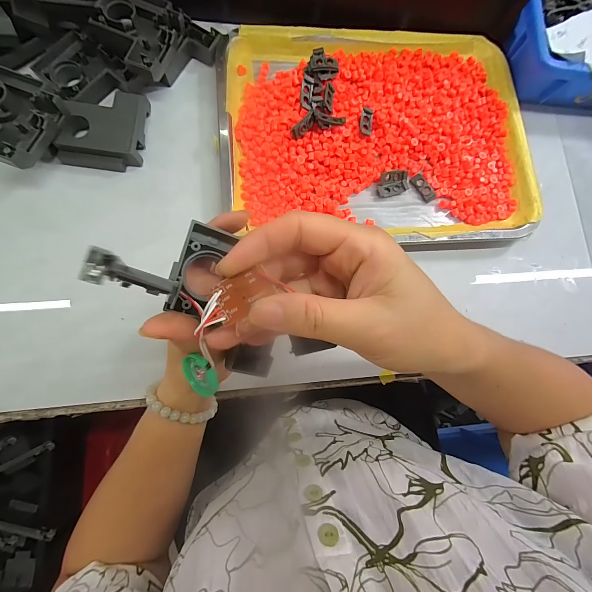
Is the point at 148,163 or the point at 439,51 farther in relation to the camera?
the point at 439,51

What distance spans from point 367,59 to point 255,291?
0.364 metres

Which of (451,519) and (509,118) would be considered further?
(509,118)

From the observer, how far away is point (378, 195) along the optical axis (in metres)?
0.328

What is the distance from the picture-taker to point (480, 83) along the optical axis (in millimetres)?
359

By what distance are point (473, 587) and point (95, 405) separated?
1.028 feet

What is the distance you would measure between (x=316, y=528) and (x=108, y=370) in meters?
0.249

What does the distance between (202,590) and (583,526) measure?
22.0 centimetres

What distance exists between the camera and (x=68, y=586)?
8.68 inches

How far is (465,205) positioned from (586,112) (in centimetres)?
24.7

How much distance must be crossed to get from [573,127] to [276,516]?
0.556m

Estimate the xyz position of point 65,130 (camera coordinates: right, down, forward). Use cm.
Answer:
(-22.7, -16.3, 28.8)

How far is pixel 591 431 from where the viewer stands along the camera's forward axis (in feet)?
0.688

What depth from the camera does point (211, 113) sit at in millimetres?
328

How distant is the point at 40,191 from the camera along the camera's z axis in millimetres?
296

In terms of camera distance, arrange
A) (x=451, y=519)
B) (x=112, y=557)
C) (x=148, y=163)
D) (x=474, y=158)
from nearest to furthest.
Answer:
(x=451, y=519) < (x=112, y=557) < (x=148, y=163) < (x=474, y=158)

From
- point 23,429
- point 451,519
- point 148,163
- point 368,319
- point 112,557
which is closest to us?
point 368,319

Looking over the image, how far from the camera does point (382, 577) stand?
166 mm

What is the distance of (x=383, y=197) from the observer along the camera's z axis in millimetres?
329

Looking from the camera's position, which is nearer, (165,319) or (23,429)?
(165,319)

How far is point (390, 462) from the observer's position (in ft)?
0.742

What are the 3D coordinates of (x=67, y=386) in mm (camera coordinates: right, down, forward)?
(-222, 88, 283)

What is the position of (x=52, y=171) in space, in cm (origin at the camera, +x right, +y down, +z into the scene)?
(-24.9, -12.8, 29.9)
